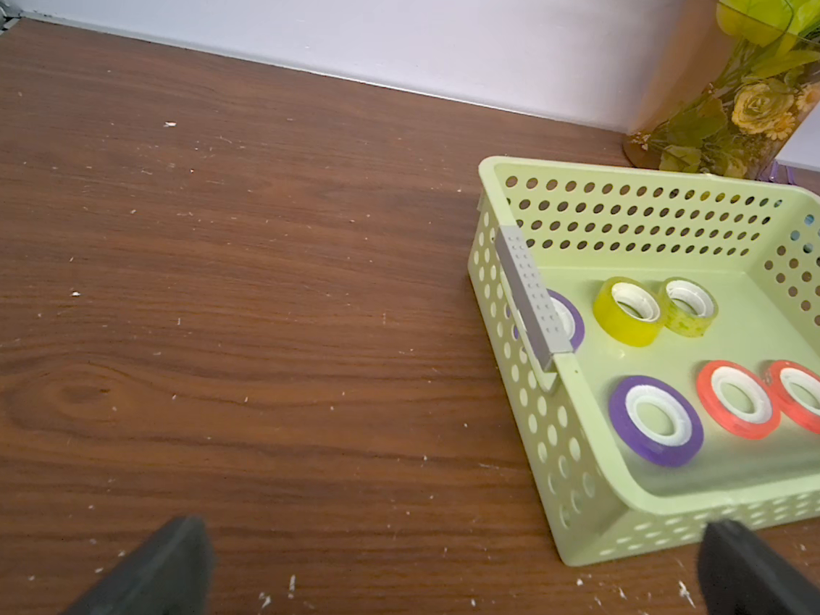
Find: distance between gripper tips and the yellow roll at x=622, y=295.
About 300 mm
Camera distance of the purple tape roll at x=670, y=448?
About 283 mm
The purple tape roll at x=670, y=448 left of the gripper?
No
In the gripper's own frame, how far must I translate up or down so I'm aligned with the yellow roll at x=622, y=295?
106 mm down
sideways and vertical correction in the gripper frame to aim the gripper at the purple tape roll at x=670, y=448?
124 mm to the right, 135 mm down
